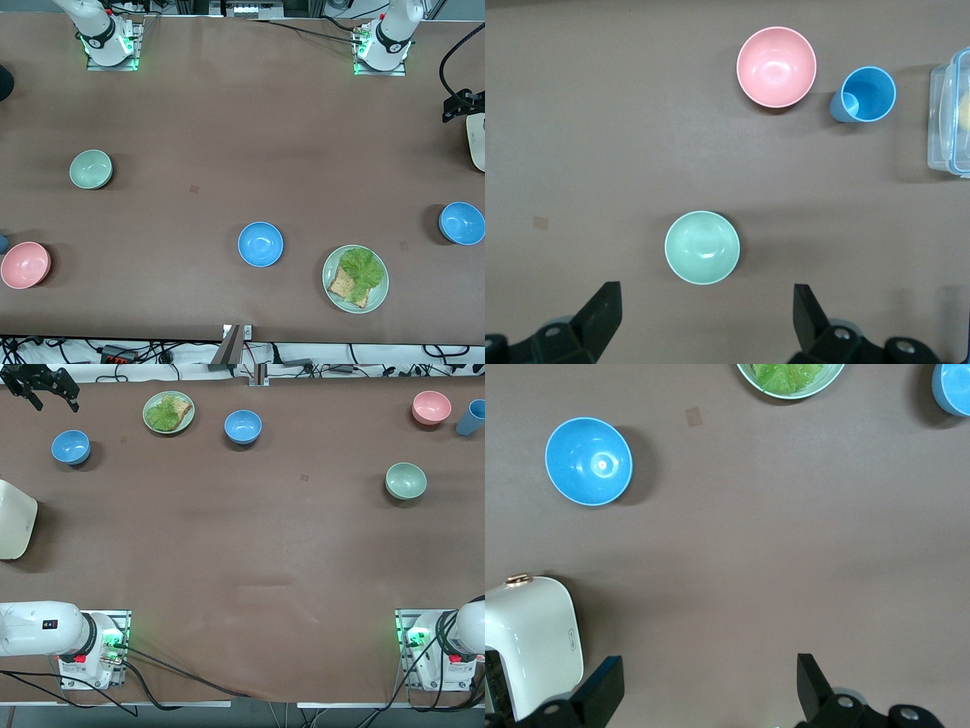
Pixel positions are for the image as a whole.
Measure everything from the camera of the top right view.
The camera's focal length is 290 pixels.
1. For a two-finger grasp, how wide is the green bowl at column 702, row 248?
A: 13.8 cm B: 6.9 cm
A: 13.8 cm
